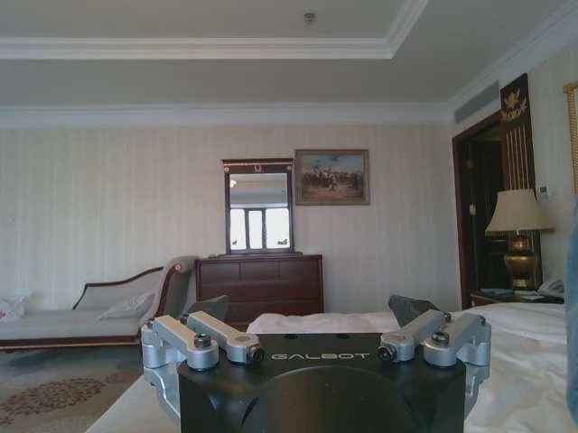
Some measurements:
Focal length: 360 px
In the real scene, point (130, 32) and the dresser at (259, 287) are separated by 7.5 ft, point to point.
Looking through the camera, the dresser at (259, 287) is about 10.6 ft away.
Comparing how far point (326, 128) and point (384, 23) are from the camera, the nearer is point (384, 23).
